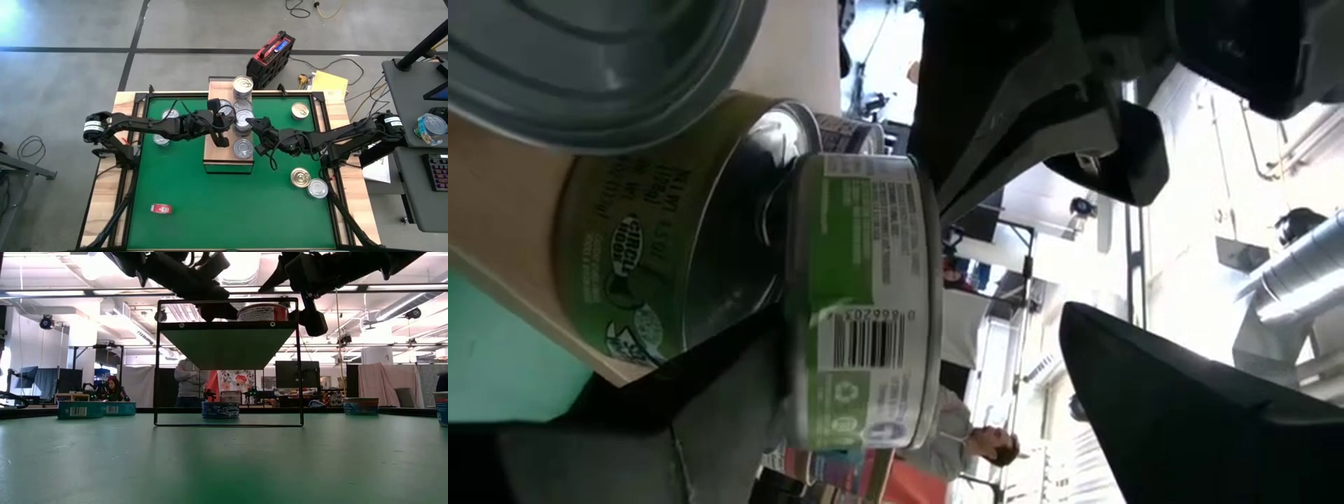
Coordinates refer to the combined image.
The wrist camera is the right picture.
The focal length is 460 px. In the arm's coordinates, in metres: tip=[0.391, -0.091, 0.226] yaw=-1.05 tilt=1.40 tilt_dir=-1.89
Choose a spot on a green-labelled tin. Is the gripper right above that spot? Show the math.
Green-labelled tin: at (861, 303)
Going straight down, the gripper lands at: (734, 276)
Error right in the image ≈ -0.003 m
Error up in the image ≈ 0.018 m (as if seen from straight overhead; perspective puts the point's pixel below the landing spot)
Image right, in the arm's axes = (cos(yaw), sin(yaw)) = (cos(-1.05), sin(-1.05)) = (0.498, -0.867)
Image up, in the arm's axes = (-sin(yaw), cos(yaw)) = (0.867, 0.498)
Move = error right · image right + error up · image up = -0.003 · (0.498, -0.867) + 0.018 · (0.867, 0.498) = (0.014, 0.012) m
Goal = tip + move = (0.391, -0.091) + (0.014, 0.012) = (0.405, -0.079) m
Distance to move = √(0.014² + 0.012²) = 0.018 m
Lined up (within 0.02 m)? 0.018 < 0.02, so yes
